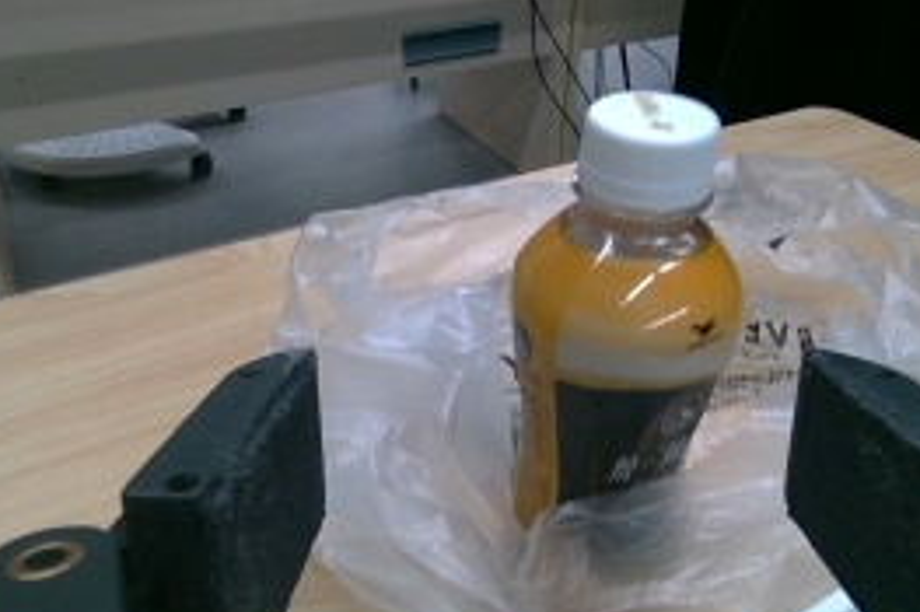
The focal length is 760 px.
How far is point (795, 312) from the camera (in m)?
0.341
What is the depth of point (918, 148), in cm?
57.3
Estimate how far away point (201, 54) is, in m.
1.264
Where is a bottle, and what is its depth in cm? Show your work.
Pixel: (627, 323)
Edge pixels: (512, 309), (743, 309)
Apparent span = 743 - 512 = 231 px
Actual span: about 5.5 cm
Depth = focal length * actual span / apparent span = 760 * 5.5 / 231 = 18.1 cm
